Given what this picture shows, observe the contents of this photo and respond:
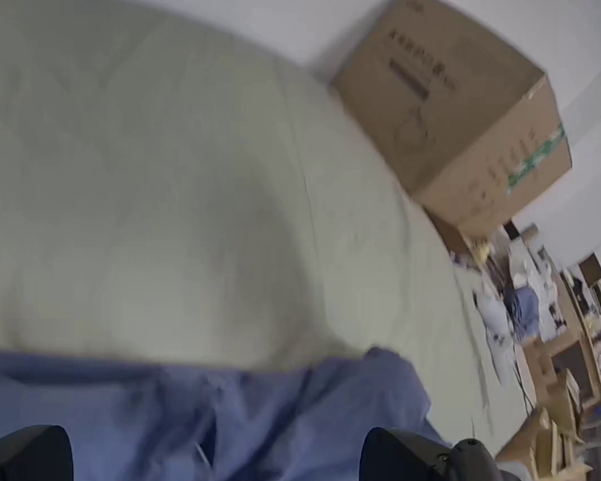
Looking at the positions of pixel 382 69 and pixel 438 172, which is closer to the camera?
pixel 438 172

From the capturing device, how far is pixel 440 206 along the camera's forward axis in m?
0.877

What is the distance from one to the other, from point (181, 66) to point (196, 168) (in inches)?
11.31

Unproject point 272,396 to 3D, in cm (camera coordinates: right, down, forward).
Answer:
(-1.7, 11.5, 21.7)

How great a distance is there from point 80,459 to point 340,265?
354mm

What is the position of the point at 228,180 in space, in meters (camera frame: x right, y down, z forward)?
(-0.083, -0.072, 0.369)

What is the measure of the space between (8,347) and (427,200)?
902 millimetres

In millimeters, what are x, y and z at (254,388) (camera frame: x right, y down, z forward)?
(-31, 110, 218)

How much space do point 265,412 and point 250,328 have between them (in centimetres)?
8.1

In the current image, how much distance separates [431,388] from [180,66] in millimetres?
650

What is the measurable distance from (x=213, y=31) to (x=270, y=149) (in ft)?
1.832

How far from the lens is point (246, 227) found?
34.0cm

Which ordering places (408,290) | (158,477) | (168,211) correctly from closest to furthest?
(158,477) < (168,211) < (408,290)

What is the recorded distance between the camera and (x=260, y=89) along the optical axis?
627 millimetres

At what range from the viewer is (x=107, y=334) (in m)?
0.184

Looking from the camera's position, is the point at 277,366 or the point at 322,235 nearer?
the point at 277,366

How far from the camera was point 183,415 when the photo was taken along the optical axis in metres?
0.175

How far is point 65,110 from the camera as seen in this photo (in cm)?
27.2

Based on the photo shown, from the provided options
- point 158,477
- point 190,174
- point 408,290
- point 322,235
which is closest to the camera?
point 158,477

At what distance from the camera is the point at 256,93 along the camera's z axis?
1.963ft

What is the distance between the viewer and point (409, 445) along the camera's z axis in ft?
0.247

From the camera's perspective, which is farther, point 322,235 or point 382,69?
point 382,69

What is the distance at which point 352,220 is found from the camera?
0.508 meters
